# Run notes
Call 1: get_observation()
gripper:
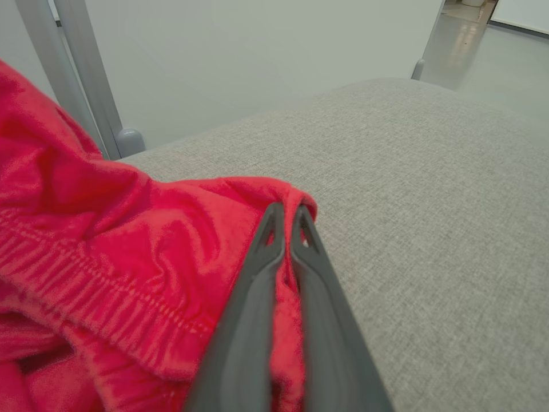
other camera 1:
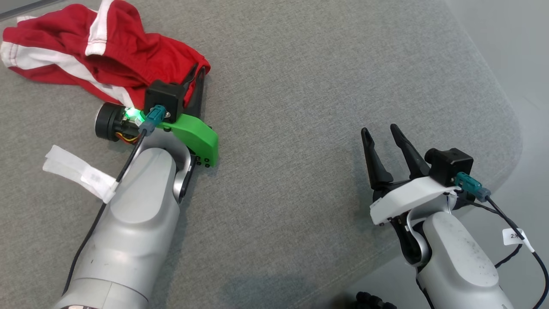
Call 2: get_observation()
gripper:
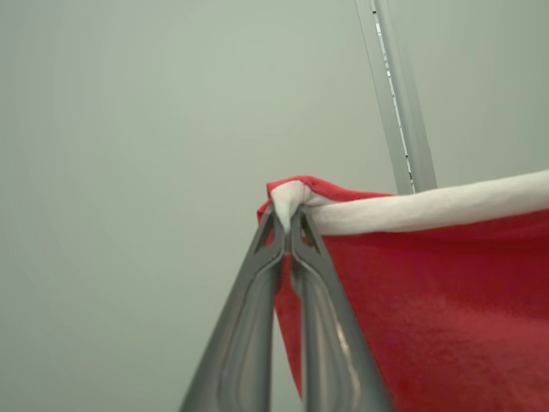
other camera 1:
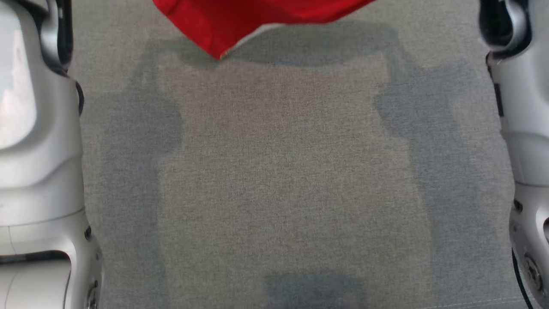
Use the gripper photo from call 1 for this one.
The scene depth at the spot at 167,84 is 18.5 inches.
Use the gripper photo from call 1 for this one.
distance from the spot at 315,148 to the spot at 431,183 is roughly 3.5 inches
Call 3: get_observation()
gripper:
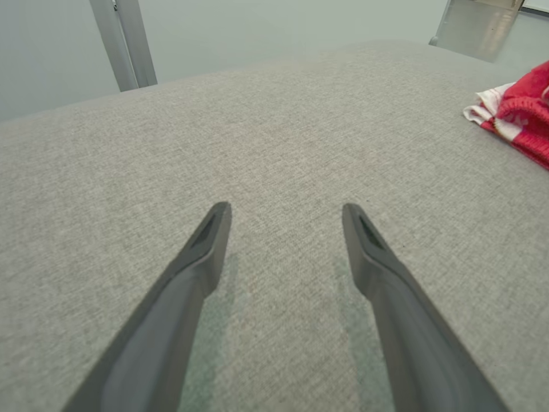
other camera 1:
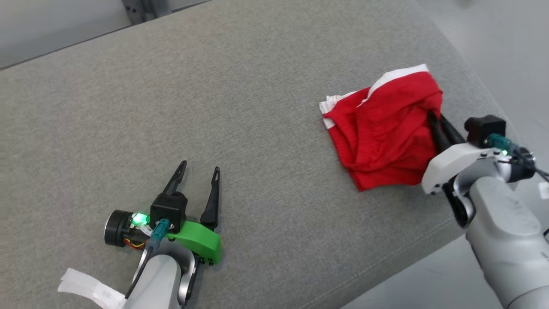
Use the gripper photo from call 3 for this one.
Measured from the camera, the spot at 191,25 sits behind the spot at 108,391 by 18.4 inches.
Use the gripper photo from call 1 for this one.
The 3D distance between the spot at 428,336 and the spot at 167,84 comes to 19.9 inches.
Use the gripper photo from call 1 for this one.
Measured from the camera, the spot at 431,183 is 7.8 inches away.
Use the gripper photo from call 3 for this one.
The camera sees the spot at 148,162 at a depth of 6.5 inches.
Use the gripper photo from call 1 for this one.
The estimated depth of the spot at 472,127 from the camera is 11.2 inches.
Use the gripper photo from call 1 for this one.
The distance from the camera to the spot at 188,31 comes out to 17.4 inches.
